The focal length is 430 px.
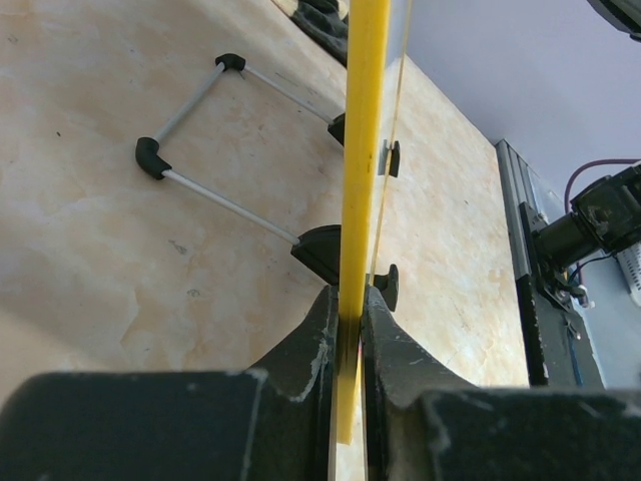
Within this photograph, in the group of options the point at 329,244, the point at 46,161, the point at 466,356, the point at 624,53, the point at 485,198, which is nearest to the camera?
the point at 46,161

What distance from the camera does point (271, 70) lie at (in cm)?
38.4

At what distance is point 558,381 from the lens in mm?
407

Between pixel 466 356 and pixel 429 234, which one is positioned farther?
pixel 429 234

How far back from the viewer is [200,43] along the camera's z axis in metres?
0.336

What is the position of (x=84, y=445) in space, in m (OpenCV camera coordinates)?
(-0.018, 0.015, 0.034)

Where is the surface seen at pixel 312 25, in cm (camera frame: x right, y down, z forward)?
(-0.8, -23.9, 48.0)

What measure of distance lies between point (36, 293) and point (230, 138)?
0.162 metres

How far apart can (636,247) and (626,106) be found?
290 mm

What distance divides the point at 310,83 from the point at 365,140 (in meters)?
0.366

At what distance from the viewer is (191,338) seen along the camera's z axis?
203 millimetres

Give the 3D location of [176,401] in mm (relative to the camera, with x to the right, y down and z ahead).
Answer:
(-11, 13, 35)

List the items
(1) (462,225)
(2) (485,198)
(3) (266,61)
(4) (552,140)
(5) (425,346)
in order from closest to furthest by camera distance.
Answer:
(5) (425,346) → (3) (266,61) → (1) (462,225) → (2) (485,198) → (4) (552,140)

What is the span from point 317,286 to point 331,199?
8.6cm

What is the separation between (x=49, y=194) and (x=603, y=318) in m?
0.689

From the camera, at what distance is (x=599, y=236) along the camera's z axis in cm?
51.0

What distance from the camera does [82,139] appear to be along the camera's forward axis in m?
0.224

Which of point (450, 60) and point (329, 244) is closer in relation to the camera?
point (329, 244)

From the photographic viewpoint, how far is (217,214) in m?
0.254

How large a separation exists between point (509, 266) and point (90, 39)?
0.452 m

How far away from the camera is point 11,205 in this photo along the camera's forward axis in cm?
18.6

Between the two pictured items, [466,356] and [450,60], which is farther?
[450,60]

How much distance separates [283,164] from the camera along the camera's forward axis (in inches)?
12.63
